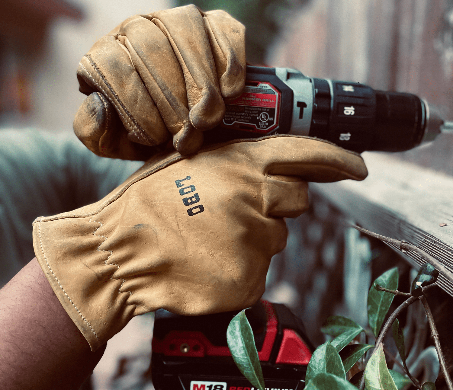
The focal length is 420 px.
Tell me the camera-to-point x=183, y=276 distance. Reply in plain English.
The distance from the camera to point x=183, y=276 is 10 inches.
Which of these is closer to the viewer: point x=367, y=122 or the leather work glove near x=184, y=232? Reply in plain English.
Weighing point x=367, y=122 against the leather work glove near x=184, y=232 for camera distance, the nearer is the leather work glove near x=184, y=232.
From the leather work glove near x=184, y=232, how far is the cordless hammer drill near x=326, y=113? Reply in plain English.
The leather work glove near x=184, y=232 and the cordless hammer drill near x=326, y=113 sit about 5 inches from each other.
